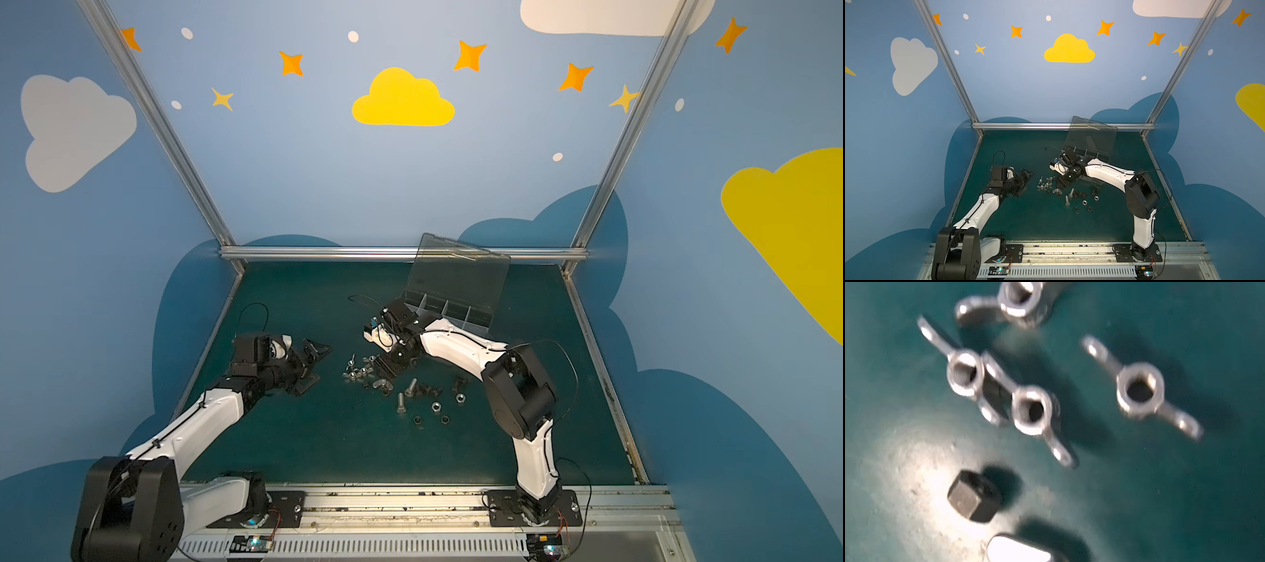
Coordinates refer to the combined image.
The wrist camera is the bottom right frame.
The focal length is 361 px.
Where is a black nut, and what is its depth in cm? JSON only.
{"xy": [973, 497], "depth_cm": 14.5}
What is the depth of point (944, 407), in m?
0.169
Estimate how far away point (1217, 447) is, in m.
0.142
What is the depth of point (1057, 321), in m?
0.156
